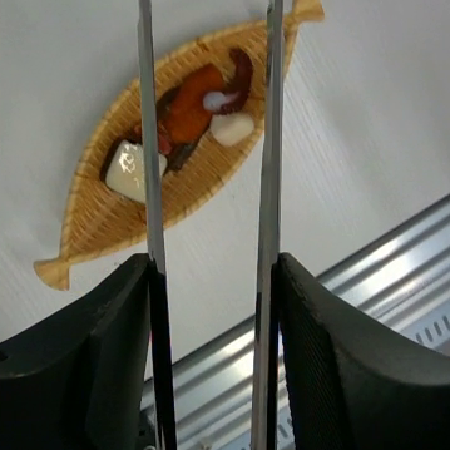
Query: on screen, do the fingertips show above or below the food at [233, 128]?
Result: The fingertips appear below the food at [233, 128] in the frame.
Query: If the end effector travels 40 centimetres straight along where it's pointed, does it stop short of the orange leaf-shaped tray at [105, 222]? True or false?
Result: False.
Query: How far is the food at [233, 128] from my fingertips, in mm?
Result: My estimate: 255 millimetres.
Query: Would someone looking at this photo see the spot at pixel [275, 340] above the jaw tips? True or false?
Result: False.
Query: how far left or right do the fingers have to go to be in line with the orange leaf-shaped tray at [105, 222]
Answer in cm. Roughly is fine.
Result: Around 8 centimetres to the left.
